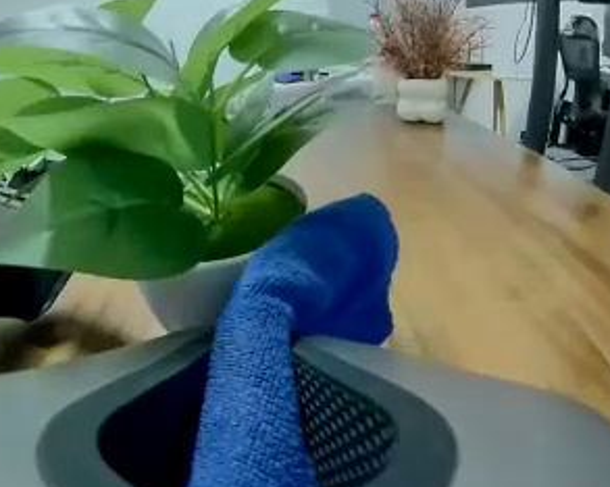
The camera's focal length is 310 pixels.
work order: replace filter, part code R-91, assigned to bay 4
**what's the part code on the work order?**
R-91

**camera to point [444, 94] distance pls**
Roughly 51.4 cm.

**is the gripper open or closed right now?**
it's closed around something.

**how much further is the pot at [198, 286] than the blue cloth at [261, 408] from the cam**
Close to 4.4 cm.

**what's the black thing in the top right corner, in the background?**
an office chair

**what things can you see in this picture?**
a blue cloth, a green potted plant, a dried reddish plant in a white pot, a wooden table and a black office chair.

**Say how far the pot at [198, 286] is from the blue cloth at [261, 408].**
Roughly 6.0 cm in a straight line.

